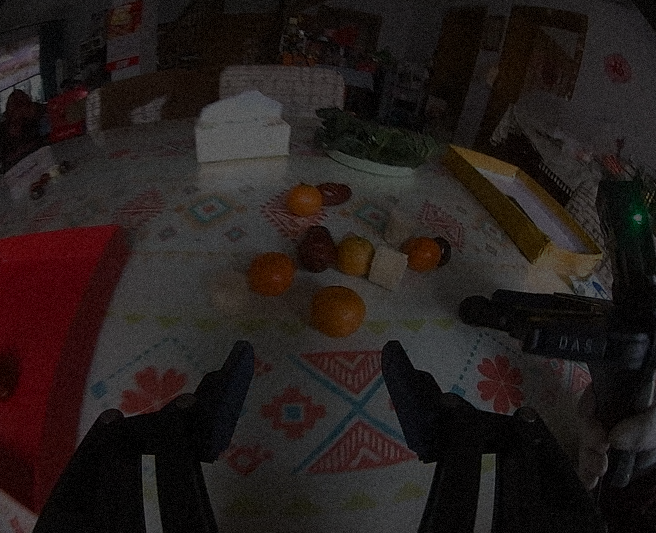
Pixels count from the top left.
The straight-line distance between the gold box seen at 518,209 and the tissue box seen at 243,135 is 15.9 in.
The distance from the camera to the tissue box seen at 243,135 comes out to 13.8 in.
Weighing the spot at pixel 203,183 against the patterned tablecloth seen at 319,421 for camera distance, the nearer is the patterned tablecloth seen at 319,421.
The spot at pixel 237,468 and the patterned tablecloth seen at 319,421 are 2.2 in apart.
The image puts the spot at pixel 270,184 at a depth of 13.1 in.
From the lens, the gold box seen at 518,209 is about 12.6 in away.
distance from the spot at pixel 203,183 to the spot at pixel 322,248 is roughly 8.1 in
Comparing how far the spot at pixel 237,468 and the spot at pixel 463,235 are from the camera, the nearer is the spot at pixel 237,468.
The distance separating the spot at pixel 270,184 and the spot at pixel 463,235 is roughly 9.9 in.
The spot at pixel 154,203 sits 10.8 in from the camera.
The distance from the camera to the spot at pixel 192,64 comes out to 99.6 in.
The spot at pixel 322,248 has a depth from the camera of 8.5 in.
